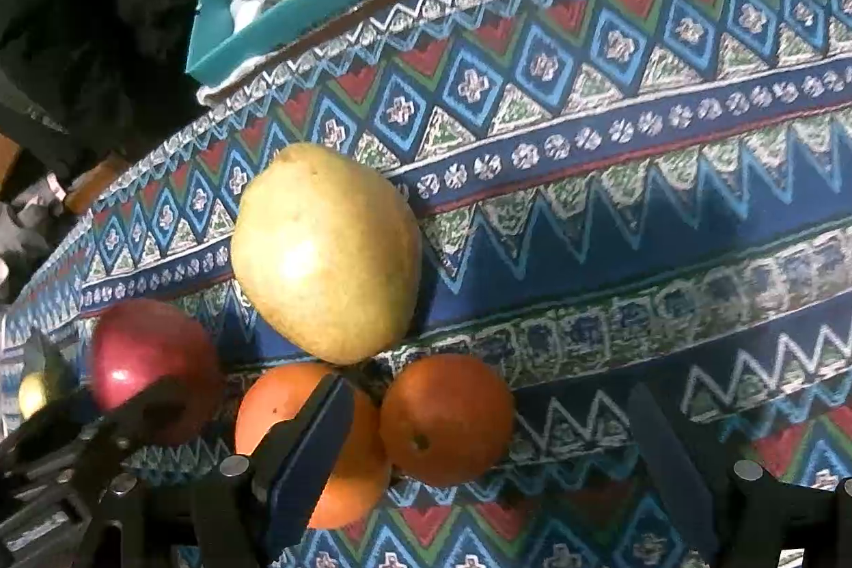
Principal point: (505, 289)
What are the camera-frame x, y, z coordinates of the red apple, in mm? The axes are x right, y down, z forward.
[-141, 28, 128]

